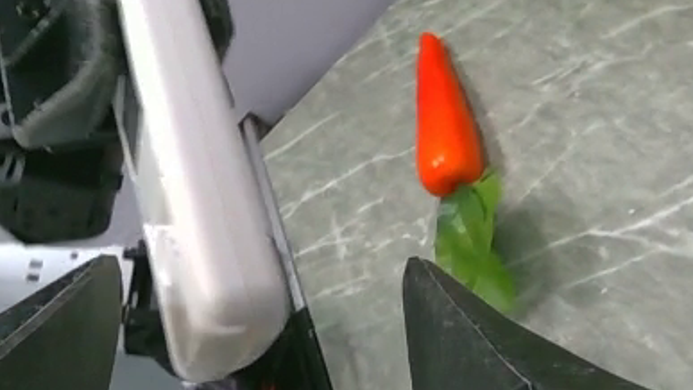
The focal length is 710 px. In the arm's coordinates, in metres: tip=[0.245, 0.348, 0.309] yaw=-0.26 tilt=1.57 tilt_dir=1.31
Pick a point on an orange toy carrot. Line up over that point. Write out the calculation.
Orange toy carrot: at (448, 145)
Where the gripper would land: (260, 273)
Gap right in the picture ≈ -0.089 m (measured parallel to the ground, though from here the point appears right of the landing spot)
Gap up in the picture ≈ 0.259 m
Picture right, in the arm's axes = (cos(yaw), sin(yaw)) = (cos(-0.26), sin(-0.26)) = (0.966, -0.257)
Picture up, in the arm's axes = (-sin(yaw), cos(yaw)) = (0.257, 0.966)
Move = gap right × picture right + gap up × picture up = -0.089 × (0.966, -0.257) + 0.259 × (0.257, 0.966) = (-0.019, 0.273) m
Goal = tip + move = (0.245, 0.348) + (-0.019, 0.273) = (0.226, 0.621) m
Distance to move = √((-0.019)² + 0.273²) = 0.274 m
Lined up before moving (within 0.02 m)? 0.274 ≥ 0.02, so no
